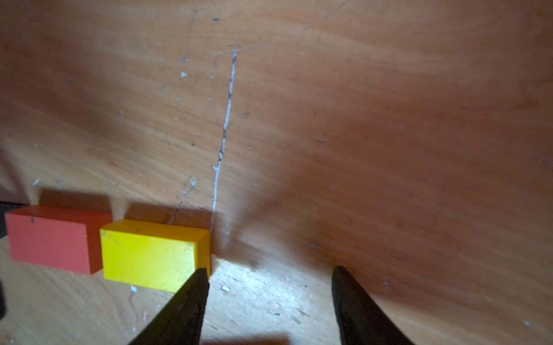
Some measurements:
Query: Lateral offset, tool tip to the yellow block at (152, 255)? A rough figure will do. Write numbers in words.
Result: Sixty-two millimetres left.
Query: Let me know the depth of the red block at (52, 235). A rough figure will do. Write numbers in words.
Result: One hundred seventeen millimetres.
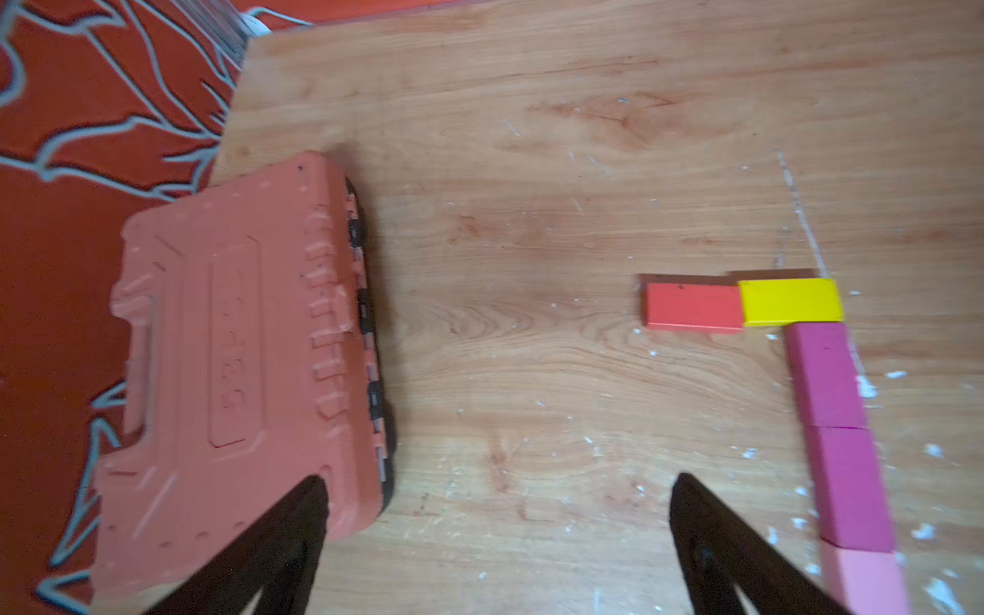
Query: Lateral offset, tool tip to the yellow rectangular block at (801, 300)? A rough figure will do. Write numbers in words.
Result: Two hundred one millimetres right.
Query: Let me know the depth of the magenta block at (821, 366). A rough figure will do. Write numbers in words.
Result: Two hundred fifteen millimetres.
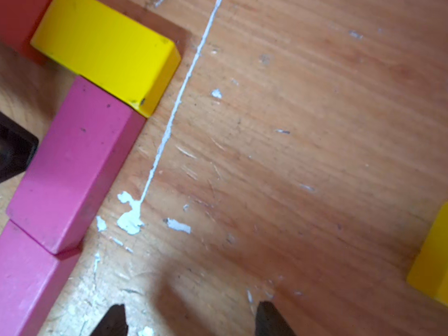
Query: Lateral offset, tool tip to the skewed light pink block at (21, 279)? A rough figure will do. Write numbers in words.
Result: Sixty-nine millimetres left.
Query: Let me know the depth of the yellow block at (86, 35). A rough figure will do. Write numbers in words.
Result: One hundred thirteen millimetres.
